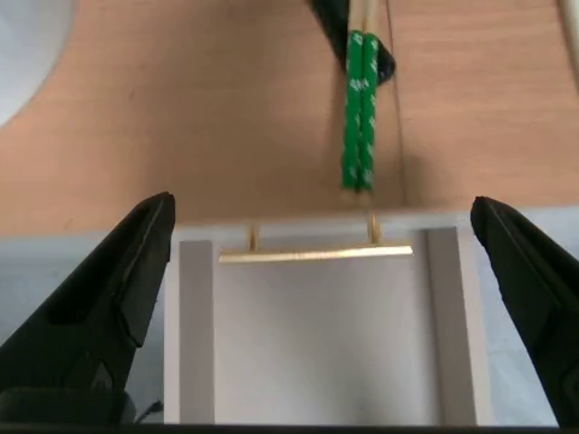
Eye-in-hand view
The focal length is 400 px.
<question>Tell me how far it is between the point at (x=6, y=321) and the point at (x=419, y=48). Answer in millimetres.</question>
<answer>1203</answer>
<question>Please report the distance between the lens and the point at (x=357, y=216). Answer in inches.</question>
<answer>7.4</answer>
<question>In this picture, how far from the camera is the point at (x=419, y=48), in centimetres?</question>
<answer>19.3</answer>
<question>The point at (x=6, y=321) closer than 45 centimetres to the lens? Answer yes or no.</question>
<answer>No.</answer>
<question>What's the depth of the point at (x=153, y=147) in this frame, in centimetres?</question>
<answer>20.1</answer>
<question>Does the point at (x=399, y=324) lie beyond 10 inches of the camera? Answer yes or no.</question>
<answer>Yes.</answer>
